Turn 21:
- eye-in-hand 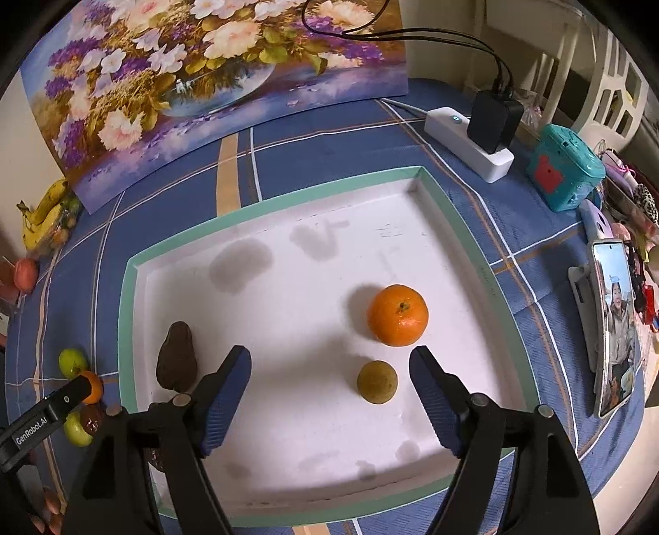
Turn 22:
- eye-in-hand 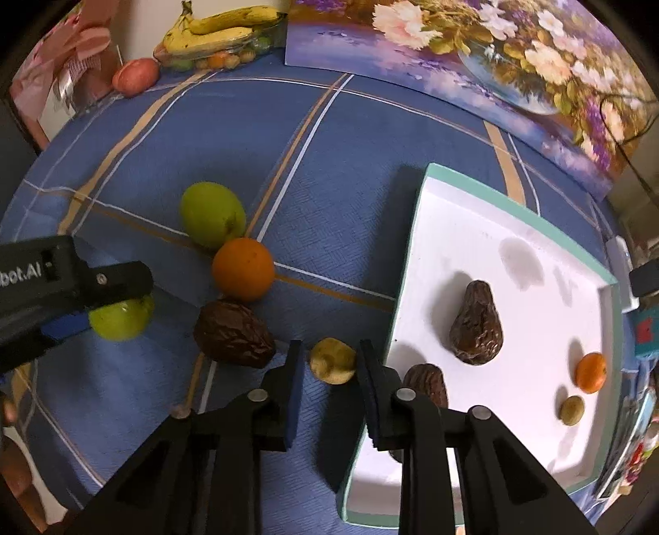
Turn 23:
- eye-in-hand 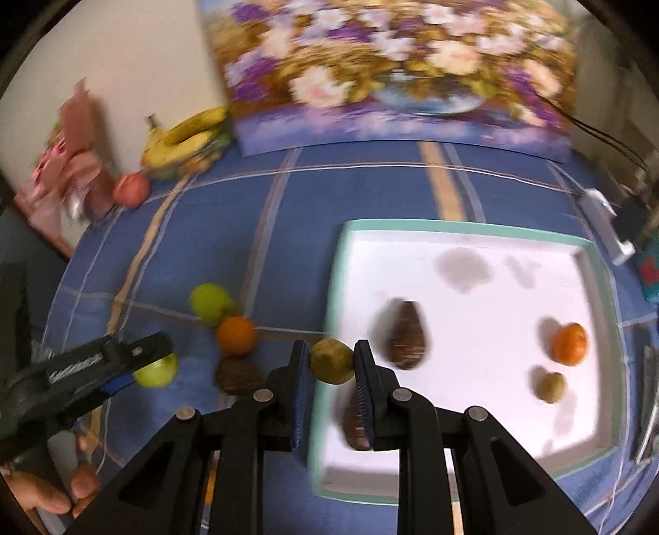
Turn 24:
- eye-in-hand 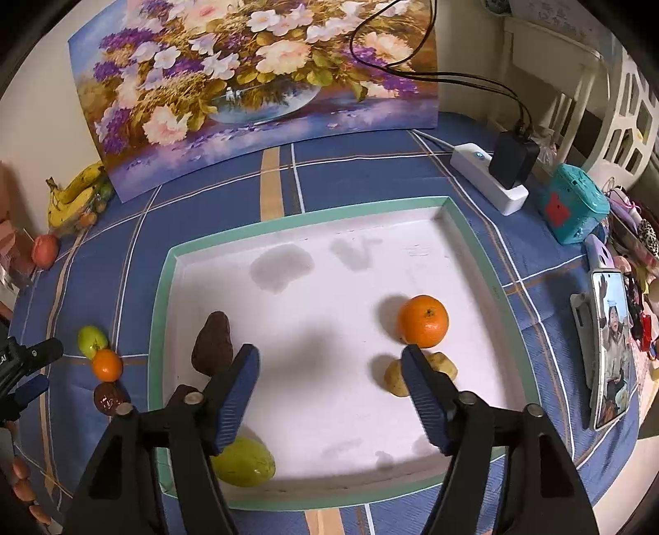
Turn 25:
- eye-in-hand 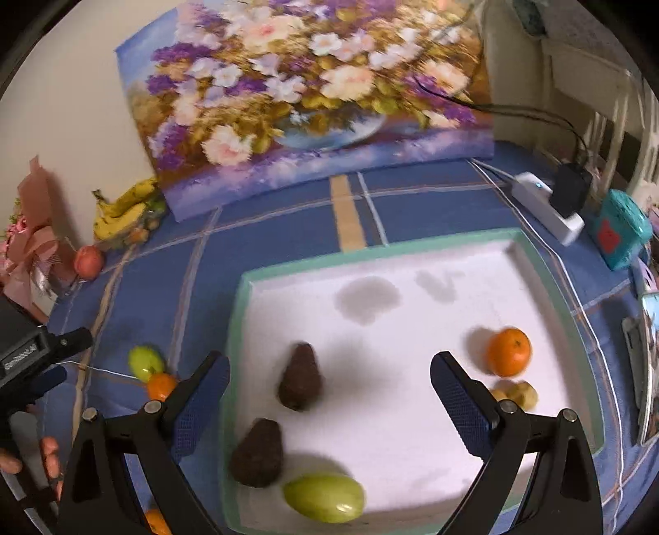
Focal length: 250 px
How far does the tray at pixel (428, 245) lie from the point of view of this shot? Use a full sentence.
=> From the lens, the tray at pixel (428, 245) is about 22.0 cm away.
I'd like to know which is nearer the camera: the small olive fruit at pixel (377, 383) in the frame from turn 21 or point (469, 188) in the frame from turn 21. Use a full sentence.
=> In the depth comparison of the small olive fruit at pixel (377, 383) in the frame from turn 21 and point (469, 188) in the frame from turn 21, the closer one is the small olive fruit at pixel (377, 383) in the frame from turn 21.
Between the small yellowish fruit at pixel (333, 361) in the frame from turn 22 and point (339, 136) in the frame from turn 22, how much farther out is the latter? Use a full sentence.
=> Point (339, 136) in the frame from turn 22 is more remote from the camera than the small yellowish fruit at pixel (333, 361) in the frame from turn 22 by 8.0 cm.
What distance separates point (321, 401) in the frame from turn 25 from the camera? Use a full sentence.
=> The z-distance from the camera to point (321, 401) in the frame from turn 25 is 18.0 cm.
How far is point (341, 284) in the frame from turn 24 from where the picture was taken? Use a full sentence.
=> The scene depth at point (341, 284) in the frame from turn 24 is 21.6 cm.
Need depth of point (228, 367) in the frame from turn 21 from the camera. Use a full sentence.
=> The depth of point (228, 367) in the frame from turn 21 is 8.9 cm.
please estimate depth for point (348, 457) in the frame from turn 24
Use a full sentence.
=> The range from the camera to point (348, 457) in the frame from turn 24 is 14.8 cm.
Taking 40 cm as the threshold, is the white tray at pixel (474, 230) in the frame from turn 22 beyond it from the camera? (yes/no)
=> No.
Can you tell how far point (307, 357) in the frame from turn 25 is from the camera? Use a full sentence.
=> The distance between the camera and point (307, 357) in the frame from turn 25 comes out to 18.4 cm.
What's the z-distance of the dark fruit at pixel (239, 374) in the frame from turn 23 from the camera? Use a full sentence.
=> Relative to the camera, the dark fruit at pixel (239, 374) in the frame from turn 23 sits at a depth of 18.4 cm.
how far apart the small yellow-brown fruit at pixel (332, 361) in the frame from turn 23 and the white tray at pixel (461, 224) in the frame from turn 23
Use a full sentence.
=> The 3D distance between the small yellow-brown fruit at pixel (332, 361) in the frame from turn 23 and the white tray at pixel (461, 224) in the frame from turn 23 comes to 18.0 cm.
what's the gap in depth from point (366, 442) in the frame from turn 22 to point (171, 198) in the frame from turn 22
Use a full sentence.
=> Relative to the camera, point (171, 198) in the frame from turn 22 is deeper than point (366, 442) in the frame from turn 22 by 4.5 cm.
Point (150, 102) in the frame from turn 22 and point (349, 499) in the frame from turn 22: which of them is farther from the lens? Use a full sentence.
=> Between point (150, 102) in the frame from turn 22 and point (349, 499) in the frame from turn 22, the greater distance from the camera belongs to point (150, 102) in the frame from turn 22.
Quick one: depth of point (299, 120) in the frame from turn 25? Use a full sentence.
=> Measured from the camera, point (299, 120) in the frame from turn 25 is 30.9 cm away.
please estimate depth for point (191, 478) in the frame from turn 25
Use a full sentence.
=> The distance between the lens and point (191, 478) in the frame from turn 25 is 15.0 cm.
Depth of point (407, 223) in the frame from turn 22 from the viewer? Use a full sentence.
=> Point (407, 223) in the frame from turn 22 is at a depth of 17.2 cm.
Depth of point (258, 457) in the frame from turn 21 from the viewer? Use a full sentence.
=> Point (258, 457) in the frame from turn 21 lies at roughly 14.0 cm from the camera.
